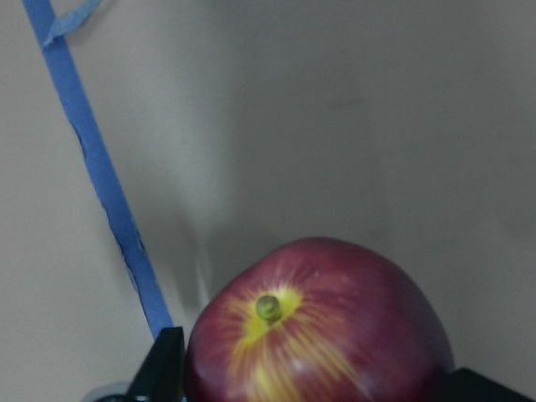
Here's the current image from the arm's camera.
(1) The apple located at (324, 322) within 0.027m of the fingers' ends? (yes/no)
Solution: no
